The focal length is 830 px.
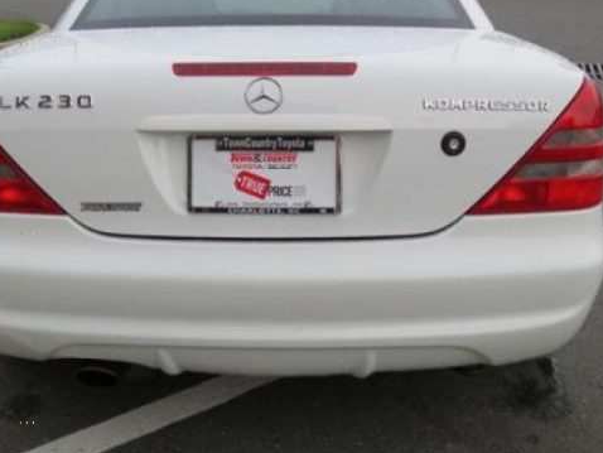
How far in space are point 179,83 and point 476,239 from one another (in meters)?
0.90

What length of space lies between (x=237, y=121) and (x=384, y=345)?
0.71 metres

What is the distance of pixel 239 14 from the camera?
2.88 m

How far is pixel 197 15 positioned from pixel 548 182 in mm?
1348

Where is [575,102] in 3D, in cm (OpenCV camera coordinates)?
(75, -34, 230)

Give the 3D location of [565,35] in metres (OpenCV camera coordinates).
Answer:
(3.50, -2.53, 11.03)

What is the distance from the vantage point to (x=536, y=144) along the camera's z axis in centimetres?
227

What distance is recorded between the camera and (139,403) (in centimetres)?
291

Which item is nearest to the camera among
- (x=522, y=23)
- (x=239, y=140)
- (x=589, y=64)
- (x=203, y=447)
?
(x=239, y=140)

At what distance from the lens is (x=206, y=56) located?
2274mm

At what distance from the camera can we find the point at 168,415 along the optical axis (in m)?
2.83

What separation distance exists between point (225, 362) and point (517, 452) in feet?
3.30

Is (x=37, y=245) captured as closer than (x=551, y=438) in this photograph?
Yes

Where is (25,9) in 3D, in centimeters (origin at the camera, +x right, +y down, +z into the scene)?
(-567, -446, 1672)

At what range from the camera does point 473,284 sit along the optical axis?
7.33 ft

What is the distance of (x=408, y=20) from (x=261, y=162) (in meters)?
0.98

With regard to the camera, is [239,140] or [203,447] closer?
[239,140]

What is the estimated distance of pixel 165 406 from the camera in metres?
2.88

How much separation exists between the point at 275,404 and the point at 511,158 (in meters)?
1.21

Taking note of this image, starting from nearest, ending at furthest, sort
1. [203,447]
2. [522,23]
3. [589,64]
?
[203,447]
[589,64]
[522,23]

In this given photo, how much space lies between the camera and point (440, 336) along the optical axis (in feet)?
7.43

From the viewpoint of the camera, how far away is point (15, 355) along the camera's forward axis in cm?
242

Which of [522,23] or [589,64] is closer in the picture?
[589,64]
